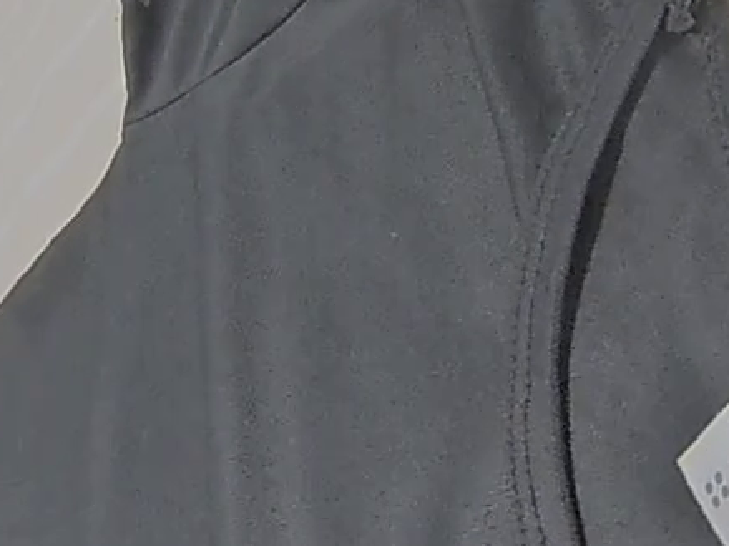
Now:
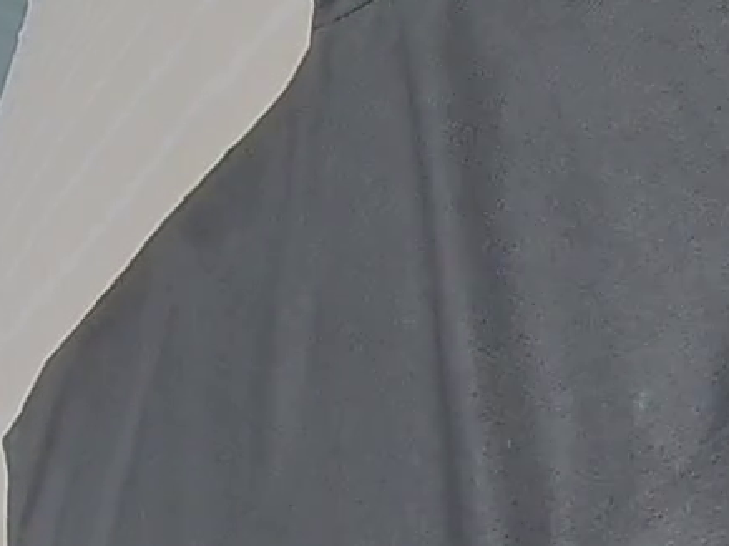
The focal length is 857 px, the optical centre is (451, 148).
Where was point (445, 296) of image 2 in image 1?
[215, 425]
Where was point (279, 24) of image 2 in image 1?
[106, 104]
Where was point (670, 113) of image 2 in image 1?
[402, 270]
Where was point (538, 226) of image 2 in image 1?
[291, 368]
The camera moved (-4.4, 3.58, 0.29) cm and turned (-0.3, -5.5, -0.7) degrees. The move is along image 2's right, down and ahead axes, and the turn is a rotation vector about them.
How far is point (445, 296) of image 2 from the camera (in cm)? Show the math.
Match in image 1: (215, 425)
Lens distortion: too large to triangulate
Depth ≈ 23.8 cm
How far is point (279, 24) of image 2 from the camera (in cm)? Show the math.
Match in image 1: (106, 104)
Lens distortion: too large to triangulate
Depth ≈ 41.3 cm
